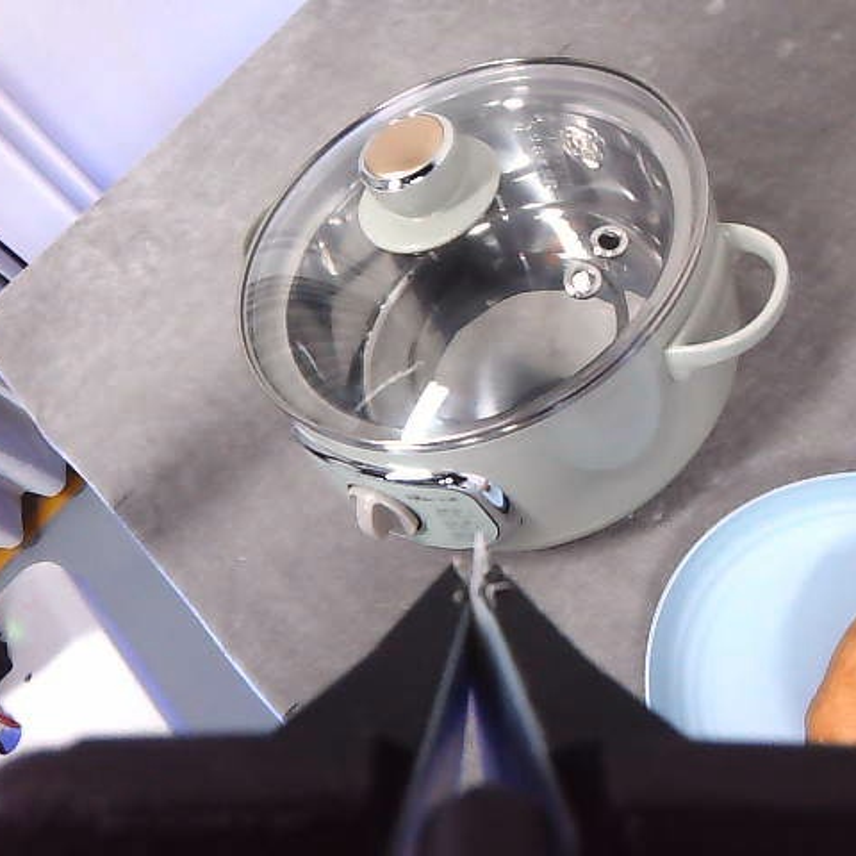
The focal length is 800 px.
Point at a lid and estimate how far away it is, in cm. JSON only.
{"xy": [473, 254], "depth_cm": 49.0}
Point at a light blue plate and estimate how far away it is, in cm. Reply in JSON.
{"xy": [758, 605], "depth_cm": 38.4}
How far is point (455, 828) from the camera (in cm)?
6.5
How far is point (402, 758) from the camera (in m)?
0.070
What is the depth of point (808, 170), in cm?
50.8
